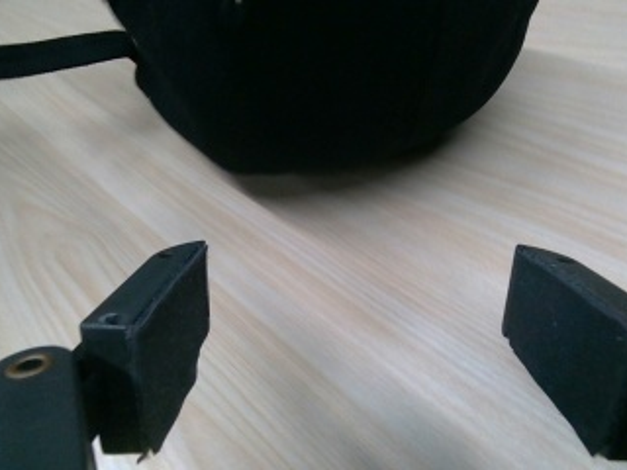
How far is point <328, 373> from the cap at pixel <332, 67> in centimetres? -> 10.2
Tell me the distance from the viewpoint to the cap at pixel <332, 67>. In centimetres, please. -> 14.0
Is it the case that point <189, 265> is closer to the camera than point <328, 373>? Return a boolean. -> true
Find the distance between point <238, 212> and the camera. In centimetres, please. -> 20.2
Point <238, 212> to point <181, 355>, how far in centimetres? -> 12.8
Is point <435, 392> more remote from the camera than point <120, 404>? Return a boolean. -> true
